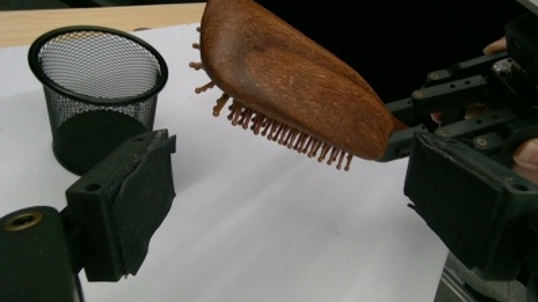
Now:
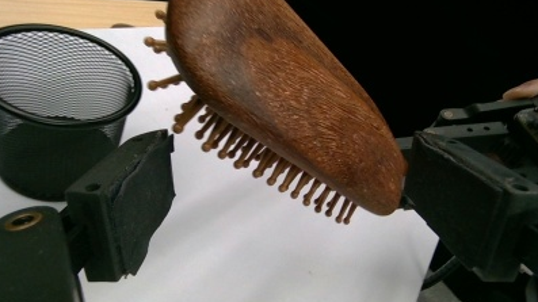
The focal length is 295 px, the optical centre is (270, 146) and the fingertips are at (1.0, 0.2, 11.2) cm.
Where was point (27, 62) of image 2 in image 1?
[75, 56]
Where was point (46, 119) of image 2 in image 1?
[91, 98]
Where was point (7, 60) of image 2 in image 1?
[61, 54]
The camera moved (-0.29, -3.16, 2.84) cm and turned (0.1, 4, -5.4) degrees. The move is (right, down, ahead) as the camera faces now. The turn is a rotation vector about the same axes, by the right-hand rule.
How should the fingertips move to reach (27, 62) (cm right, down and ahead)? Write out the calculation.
In image 1: (75, 56)
Lens distortion: small
Corrected for the turn = (75, 56) rotated by (-0.1, -4, 5.4) degrees = (54, 32)
Parallax in y = 32 - 62 = -30 px
Pixels from centre = 32 - 146 = -114 px
Depth = (focal length × move down - pixels from centre × move ahead) / parallax = (295 × (-3.16) - (-114) × 2.84) / (-30) = (-932.2 - (-323.76)) / (-30) = -608.44 / (-30) = 20.3 cm
Right of the camera ≈ -16.9 cm
Down from the camera ≈ -5.8 cm
From the fingertips = (right, down, depth) - fingertips = (-16.9, -5.8, 20.3) - (1.0, 0.2, 11.2) = (-17.9, -6.0, 9.1) cm
Is that point where the fingertips would close? no
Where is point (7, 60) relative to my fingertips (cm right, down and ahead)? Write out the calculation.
In image 1: (61, 54)
Lens distortion: small
Corrected for the turn = (61, 54) rotated by (-0.1, -4, 5.4) degrees = (39, 28)
Parallax in x = 39 - 7 = 32 px
Pixels from centre = 39 - 270 = -231 px
Depth = (focal length × move right - pixels from centre × move ahead) / parallax = (295 × (-0.29) - (-231) × 2.84) / 32 = (-85.55 - (-656.04)) / 32 = 570.49 / 32 = 17.8 cm
Right of the camera ≈ -16.1 cm
Down from the camera ≈ -5.3 cm
From the fingertips = (right, down, depth) - fingertips = (-16.1, -5.3, 17.8) - (1.0, 0.2, 11.2) = (-17.1, -5.5, 6.6) cm
Is that point where the fingertips would close? no
